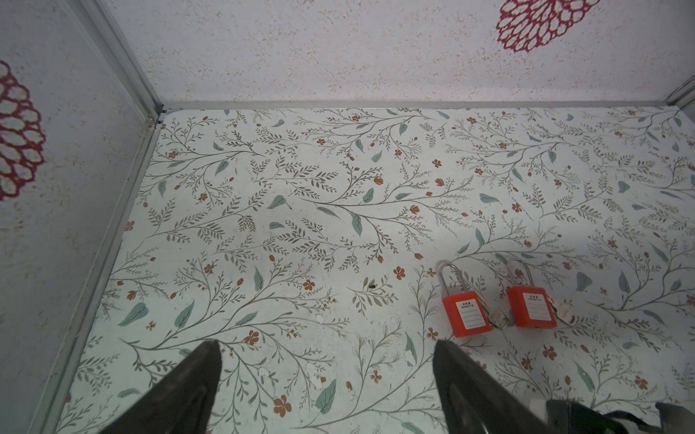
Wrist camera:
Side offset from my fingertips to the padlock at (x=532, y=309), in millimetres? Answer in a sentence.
To line the gripper up with the padlock at (x=532, y=309), it needs to move 262 mm right.
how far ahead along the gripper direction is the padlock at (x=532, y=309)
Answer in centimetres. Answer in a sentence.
To be level with the padlock at (x=532, y=309), the gripper must still advance 15.8 cm.
